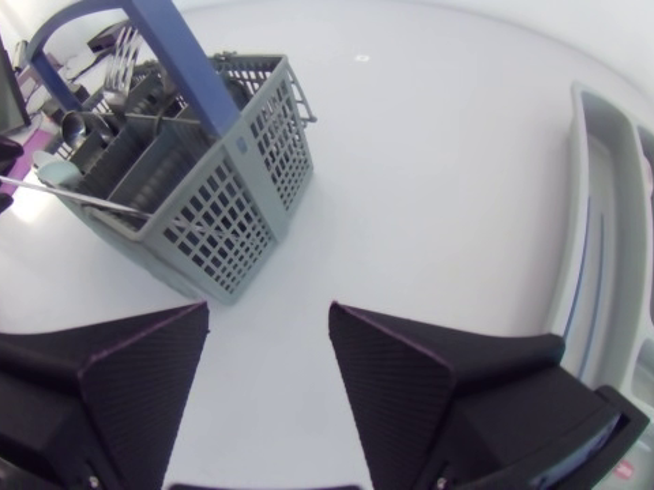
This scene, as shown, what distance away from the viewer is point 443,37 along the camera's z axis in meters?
0.369

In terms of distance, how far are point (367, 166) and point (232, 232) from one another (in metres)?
0.142

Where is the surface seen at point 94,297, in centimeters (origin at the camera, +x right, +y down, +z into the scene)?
(-23.1, 5.8, 24.6)

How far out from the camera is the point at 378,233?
0.238 metres

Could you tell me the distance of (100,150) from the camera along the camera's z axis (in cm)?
20.9

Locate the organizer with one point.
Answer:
(639, 204)

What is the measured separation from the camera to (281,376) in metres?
0.197

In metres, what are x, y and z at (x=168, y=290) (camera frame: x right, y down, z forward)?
(-0.135, 0.041, 0.240)

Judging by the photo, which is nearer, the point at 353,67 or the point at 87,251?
the point at 87,251

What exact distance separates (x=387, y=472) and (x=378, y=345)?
43 mm

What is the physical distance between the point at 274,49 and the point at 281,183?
32.7 cm

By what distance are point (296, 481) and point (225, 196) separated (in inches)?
7.43

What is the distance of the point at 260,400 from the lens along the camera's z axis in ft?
0.624

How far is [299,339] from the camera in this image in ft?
0.685

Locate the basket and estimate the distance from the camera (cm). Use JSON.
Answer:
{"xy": [220, 218], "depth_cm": 16.8}

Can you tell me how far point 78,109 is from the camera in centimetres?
20.8

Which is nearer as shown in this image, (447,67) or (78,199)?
(78,199)

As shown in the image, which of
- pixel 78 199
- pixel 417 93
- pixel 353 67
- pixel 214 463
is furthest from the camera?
pixel 353 67

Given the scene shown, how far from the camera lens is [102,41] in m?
0.684
